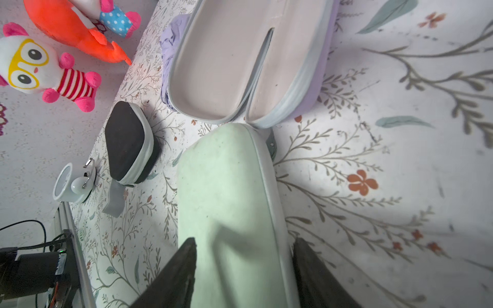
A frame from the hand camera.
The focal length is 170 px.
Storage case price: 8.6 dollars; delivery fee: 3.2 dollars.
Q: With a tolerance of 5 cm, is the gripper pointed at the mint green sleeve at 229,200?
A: Yes.
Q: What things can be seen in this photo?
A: There are some colorful soft toys, a pale mint green item, a light open container with a purple outside, a black and white object, a dark cable and a floral covering.
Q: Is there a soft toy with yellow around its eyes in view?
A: Yes, a soft toy with yellow around its eyes is in view.
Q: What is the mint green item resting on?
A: It is resting on a surface covered with a floral pattern.
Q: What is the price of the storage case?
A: The storage case costs 8.6 dollars.
